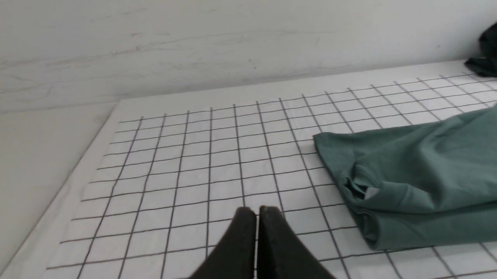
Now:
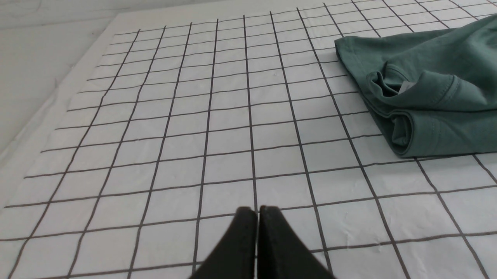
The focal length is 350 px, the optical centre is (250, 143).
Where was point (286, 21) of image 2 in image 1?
[271, 111]
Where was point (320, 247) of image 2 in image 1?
out of view
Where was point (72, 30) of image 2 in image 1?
[78, 114]
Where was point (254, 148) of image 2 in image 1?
hidden
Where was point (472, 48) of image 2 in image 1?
[422, 155]
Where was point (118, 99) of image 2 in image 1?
[127, 189]
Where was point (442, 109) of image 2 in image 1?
[399, 211]
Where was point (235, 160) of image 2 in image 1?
hidden
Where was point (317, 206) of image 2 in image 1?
out of view
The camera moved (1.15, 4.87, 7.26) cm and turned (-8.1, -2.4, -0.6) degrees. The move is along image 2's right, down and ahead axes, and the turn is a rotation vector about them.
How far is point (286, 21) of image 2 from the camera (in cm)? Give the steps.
In image 1: (271, 111)
Lens distortion: small
Without the rotation = (271, 111) rotated by (8.1, 2.4, 0.6) degrees = (287, 60)
Shift in y = 60 - 21 = 39 px
Pixels from centre = 60 - 143 = -83 px
Depth = (focal length * move down - pixels from centre * move ahead) / shift = (350 * 4.87 - (-83) * 7.26) / 39 = (1704.5 - (-602.58)) / 39 = 2307.08 / 39 = 59.2 cm
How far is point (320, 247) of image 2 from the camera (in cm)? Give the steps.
In image 1: out of view, so can't triangulate
Estimated depth: about 25.7 cm
